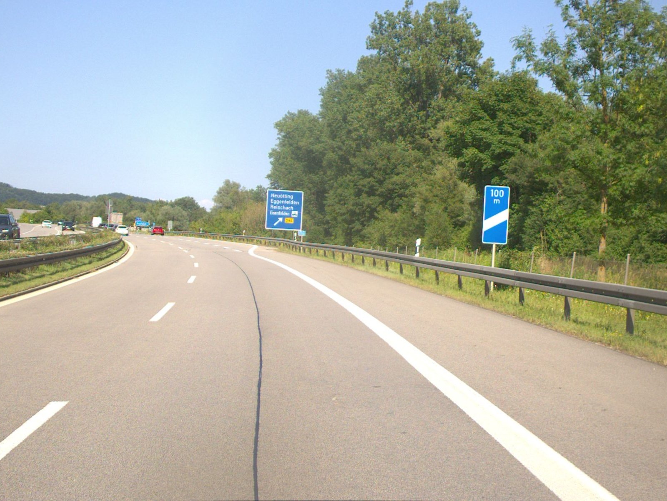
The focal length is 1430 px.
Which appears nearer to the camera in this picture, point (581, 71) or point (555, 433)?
point (555, 433)

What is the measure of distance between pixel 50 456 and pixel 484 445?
2996 mm

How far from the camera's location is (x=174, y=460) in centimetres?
947

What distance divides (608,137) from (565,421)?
36439 millimetres

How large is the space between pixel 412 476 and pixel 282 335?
11414mm

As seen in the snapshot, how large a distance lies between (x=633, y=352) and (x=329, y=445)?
27.0ft

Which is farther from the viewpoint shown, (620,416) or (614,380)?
(614,380)

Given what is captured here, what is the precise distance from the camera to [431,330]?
21.2 meters

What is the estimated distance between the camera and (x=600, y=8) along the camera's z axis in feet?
156

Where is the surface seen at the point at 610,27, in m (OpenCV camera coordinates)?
(8.77, -7.00, 45.35)

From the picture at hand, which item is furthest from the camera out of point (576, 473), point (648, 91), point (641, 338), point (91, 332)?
point (648, 91)

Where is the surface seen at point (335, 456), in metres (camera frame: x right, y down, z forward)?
(0.02, 1.35, 9.47)

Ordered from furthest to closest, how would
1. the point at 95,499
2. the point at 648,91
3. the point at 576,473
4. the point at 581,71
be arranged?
the point at 581,71 > the point at 648,91 > the point at 576,473 > the point at 95,499

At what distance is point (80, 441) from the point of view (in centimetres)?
1024

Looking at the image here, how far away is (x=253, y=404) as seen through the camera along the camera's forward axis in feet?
40.7

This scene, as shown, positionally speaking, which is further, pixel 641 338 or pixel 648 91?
pixel 648 91

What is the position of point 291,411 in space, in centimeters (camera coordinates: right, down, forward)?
(-35, 132, 1185)

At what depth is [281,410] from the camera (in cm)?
1195

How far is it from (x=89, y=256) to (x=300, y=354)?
123ft

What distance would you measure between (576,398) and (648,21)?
112 ft

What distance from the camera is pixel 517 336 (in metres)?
20.2

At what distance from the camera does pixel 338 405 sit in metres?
12.3

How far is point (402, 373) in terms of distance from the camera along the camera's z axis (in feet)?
49.4
